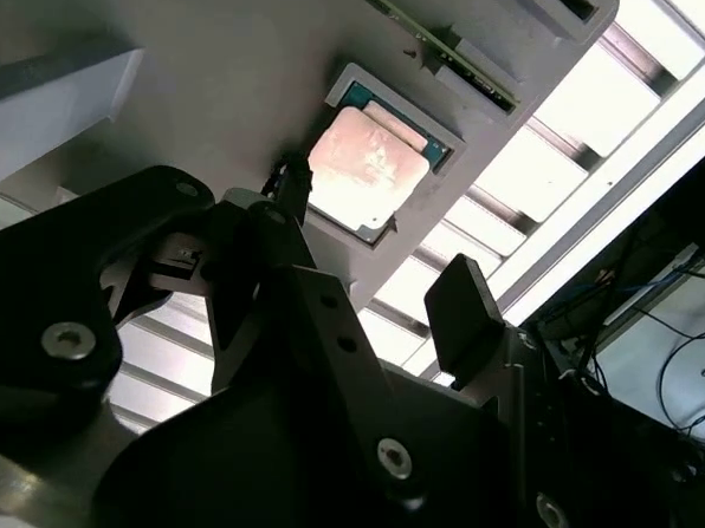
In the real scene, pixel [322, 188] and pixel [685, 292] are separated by 123.3 cm, point to point.
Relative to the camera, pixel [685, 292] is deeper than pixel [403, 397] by 103.5 cm.
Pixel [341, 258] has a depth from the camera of 22.7 cm.
